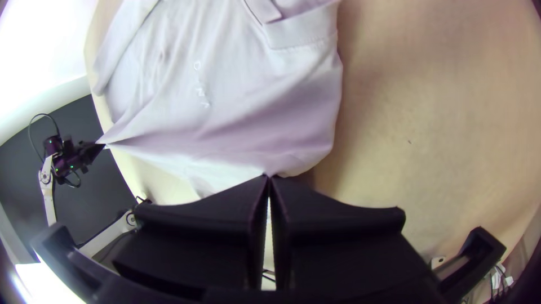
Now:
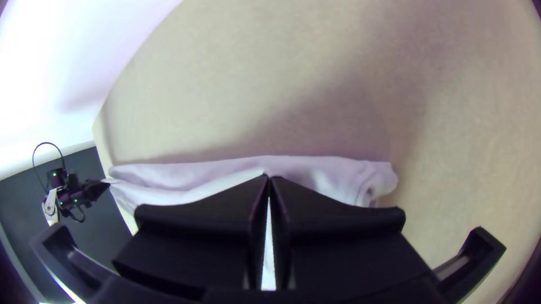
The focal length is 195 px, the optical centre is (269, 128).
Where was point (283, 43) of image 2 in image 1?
out of view
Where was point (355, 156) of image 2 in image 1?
out of view
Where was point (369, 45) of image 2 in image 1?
out of view
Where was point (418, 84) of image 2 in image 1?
out of view
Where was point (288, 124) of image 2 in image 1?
out of view
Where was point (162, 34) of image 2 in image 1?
out of view
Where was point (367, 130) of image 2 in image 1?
out of view
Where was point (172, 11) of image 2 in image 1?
out of view
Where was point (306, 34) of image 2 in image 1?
out of view
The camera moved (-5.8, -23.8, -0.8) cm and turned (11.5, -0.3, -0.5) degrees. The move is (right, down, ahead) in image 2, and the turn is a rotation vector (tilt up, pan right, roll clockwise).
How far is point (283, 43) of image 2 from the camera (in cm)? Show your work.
In image 1: out of view, so can't triangulate
Estimated depth ≈ 12.8 cm
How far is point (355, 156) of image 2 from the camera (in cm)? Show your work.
In image 1: out of view, so can't triangulate
Estimated depth ≈ 12.1 cm
